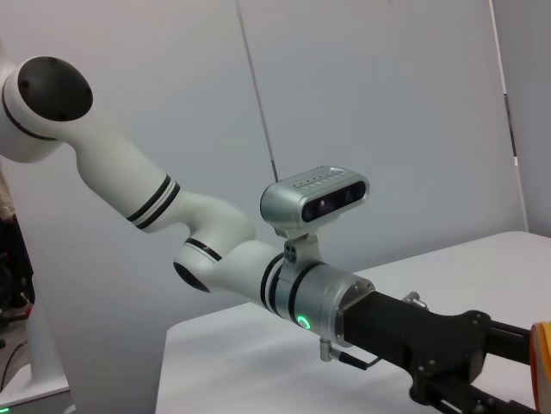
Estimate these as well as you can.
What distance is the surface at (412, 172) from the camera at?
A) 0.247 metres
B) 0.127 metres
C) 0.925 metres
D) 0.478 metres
C
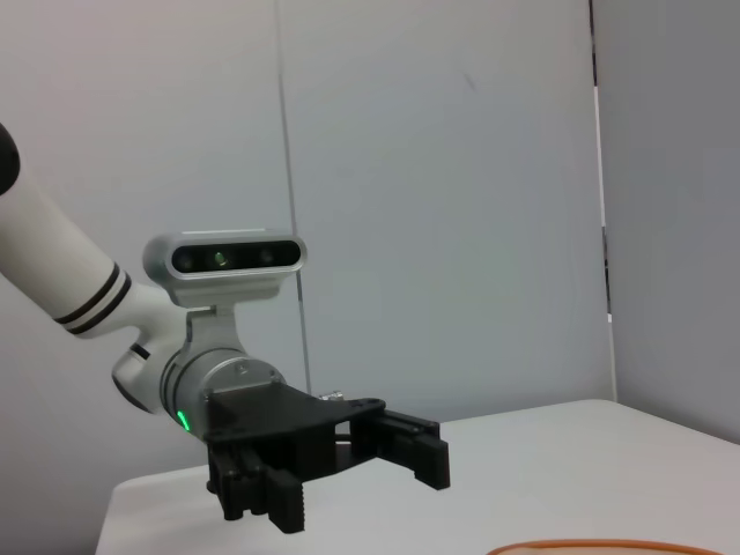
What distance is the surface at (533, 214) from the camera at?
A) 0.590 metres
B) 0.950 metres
B
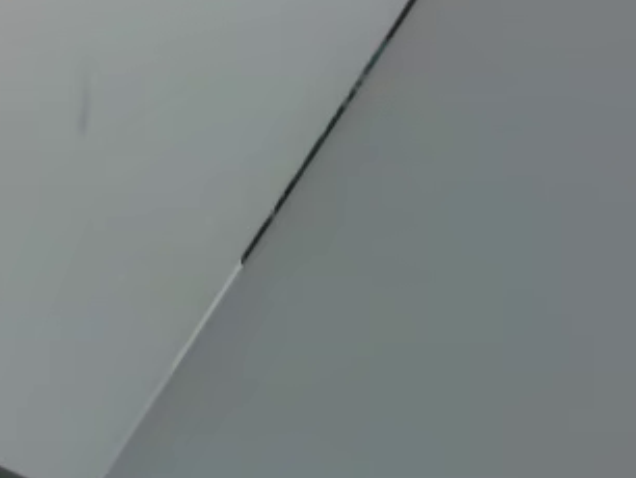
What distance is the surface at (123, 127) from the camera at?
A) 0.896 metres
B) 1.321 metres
A
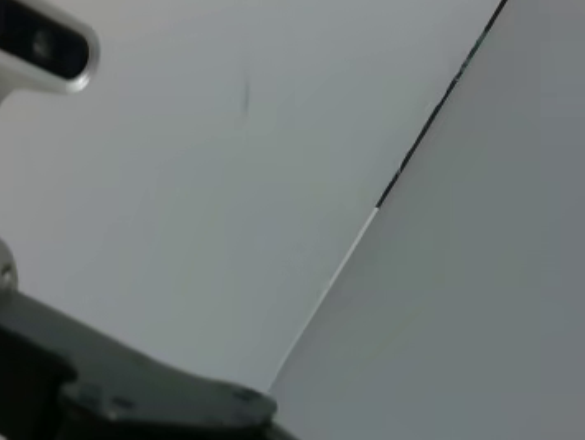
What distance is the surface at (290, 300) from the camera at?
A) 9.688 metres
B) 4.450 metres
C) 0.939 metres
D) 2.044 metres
C
